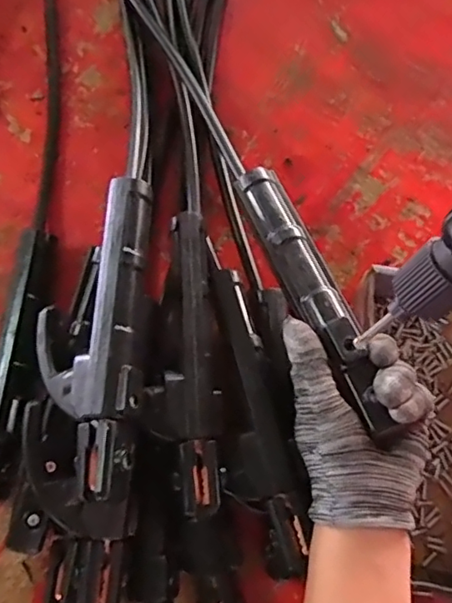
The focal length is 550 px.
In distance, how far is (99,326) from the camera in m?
0.32

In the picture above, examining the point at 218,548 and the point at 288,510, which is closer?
the point at 288,510

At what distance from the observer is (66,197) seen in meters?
0.45

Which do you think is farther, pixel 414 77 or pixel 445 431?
pixel 414 77

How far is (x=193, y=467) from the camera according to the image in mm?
322

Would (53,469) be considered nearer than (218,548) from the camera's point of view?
Yes

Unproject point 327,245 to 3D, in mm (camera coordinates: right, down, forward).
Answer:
(80, -43, 436)

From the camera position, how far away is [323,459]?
299mm

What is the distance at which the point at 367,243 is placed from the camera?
0.43 meters

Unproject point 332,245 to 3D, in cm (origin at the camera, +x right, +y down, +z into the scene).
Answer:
(8.5, -4.3, 43.8)

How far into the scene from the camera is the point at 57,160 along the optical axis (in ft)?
1.52

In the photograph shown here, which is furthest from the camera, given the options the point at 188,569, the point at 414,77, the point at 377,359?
the point at 414,77

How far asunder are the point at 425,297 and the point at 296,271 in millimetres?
110

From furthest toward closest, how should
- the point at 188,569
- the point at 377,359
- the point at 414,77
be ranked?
the point at 414,77
the point at 188,569
the point at 377,359

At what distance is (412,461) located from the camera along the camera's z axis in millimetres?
310

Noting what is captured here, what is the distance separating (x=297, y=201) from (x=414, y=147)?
10.8cm

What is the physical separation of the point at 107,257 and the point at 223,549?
215mm

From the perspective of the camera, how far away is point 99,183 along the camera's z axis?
0.46 m

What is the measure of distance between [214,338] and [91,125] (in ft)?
0.75

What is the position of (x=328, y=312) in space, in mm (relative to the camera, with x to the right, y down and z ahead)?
(64, 8, 340)

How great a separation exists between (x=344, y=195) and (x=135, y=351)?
22.2 cm

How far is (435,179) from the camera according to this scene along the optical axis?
44.9 centimetres

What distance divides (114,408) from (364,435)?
140 mm
